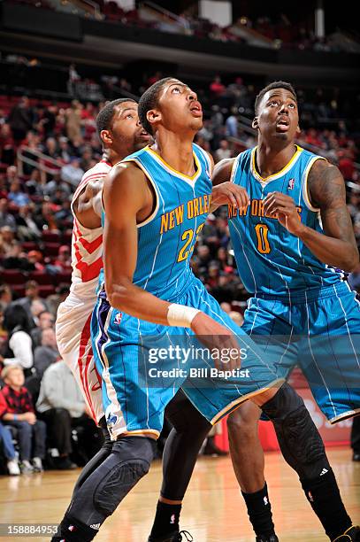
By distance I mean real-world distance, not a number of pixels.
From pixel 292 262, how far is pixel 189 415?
92 centimetres

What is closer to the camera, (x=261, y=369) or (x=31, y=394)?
(x=261, y=369)

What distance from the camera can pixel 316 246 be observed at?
3857mm

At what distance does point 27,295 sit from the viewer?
38.3 feet

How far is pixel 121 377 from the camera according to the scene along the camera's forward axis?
3477 mm

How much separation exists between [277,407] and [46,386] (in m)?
5.73

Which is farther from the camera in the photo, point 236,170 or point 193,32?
point 193,32

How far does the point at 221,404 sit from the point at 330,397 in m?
0.61

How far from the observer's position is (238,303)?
12.9 meters

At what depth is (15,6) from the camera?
863 inches

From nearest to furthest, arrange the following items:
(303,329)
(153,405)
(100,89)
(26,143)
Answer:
(153,405)
(303,329)
(26,143)
(100,89)

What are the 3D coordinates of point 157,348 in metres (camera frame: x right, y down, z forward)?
(-0.09, 0.33, 3.63)

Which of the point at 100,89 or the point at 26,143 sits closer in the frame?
the point at 26,143

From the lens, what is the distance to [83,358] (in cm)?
425

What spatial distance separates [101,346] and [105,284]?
310 mm

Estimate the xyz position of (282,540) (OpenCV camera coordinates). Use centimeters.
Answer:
(53, 140, 441)

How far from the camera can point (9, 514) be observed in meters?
5.54

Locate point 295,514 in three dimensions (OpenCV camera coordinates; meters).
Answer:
(0.74, 1.54, 5.38)

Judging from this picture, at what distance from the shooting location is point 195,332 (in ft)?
10.8

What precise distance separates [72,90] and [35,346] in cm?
1361

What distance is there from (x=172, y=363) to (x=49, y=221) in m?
11.7

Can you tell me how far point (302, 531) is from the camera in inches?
185

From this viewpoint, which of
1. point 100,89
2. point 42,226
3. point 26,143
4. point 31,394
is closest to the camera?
point 31,394
